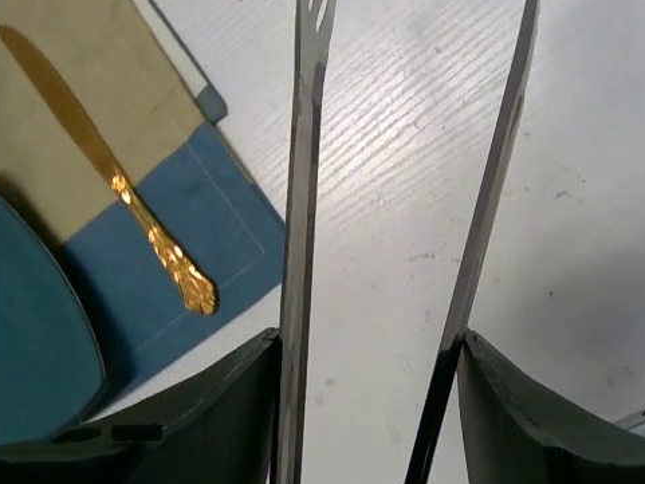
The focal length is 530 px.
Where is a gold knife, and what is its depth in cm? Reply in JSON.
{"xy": [197, 288], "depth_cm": 34.3}
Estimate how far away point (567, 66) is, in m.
0.270
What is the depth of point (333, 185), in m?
0.311
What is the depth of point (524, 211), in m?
0.290
